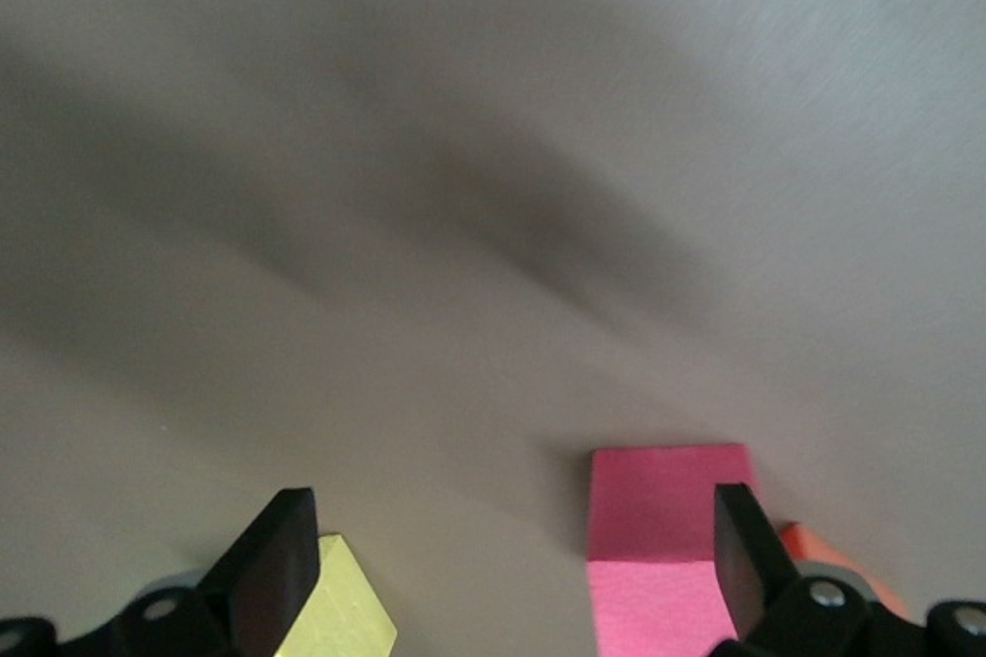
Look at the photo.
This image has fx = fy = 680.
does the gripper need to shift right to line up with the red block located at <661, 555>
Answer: Yep
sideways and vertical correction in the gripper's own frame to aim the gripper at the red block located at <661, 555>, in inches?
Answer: Right 1.7 inches, down 1.8 inches
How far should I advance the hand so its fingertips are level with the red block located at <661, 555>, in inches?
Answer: 2.0 inches
